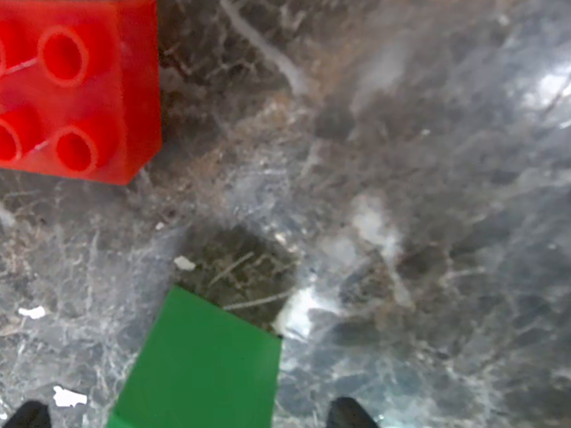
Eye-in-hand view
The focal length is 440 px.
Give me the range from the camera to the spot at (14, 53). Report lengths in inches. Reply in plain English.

The depth of the spot at (14, 53) is 2.7 in.

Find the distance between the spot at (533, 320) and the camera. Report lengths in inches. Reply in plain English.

The distance between the lens and the spot at (533, 320) is 4.2 in.

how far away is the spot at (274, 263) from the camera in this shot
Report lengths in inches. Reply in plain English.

Relative to the camera, the spot at (274, 263) sits at a depth of 4.3 in.

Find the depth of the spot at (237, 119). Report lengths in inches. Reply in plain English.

From where the picture was taken, the spot at (237, 119) is about 3.6 in away.

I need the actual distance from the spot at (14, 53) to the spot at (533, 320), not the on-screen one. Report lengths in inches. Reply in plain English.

Taking depth into account, the spot at (14, 53) and the spot at (533, 320) are 4.5 in apart.

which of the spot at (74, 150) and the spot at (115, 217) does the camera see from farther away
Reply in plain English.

Ranking the spot at (74, 150) and the spot at (115, 217) by depth, the farther comes out as the spot at (115, 217).

